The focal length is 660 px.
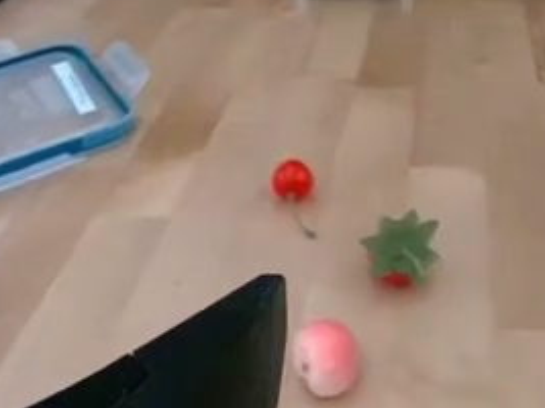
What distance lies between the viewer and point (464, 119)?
455 mm

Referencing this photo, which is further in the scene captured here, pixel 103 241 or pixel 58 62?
pixel 58 62

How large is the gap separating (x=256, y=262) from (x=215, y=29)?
1.034 ft

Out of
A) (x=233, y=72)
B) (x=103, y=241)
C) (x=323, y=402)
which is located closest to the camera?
(x=323, y=402)

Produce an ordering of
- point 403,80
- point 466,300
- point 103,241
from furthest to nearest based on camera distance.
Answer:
point 403,80 → point 103,241 → point 466,300

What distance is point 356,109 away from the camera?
48.4 cm

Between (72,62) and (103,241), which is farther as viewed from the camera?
(72,62)

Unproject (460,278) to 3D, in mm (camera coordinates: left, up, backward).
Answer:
(-99, -39, -339)

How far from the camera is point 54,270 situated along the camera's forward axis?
388 millimetres

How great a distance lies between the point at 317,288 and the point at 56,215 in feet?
0.580

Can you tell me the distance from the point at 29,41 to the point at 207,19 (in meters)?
0.161

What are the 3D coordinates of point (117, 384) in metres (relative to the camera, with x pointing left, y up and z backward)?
(0.016, -0.019, -0.073)

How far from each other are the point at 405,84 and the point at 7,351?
12.76 inches

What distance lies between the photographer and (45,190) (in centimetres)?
44.8

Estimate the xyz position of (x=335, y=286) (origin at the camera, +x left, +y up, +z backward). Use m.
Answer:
(-0.034, -0.043, -0.348)

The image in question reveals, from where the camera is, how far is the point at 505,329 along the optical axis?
309 mm

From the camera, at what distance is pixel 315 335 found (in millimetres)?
293

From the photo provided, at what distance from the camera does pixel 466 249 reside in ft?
1.162

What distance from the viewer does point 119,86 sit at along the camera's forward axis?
0.528m

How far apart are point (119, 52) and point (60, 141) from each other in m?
0.123

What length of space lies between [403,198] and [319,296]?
0.091 m

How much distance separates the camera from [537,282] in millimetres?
329

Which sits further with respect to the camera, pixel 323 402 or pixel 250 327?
pixel 323 402
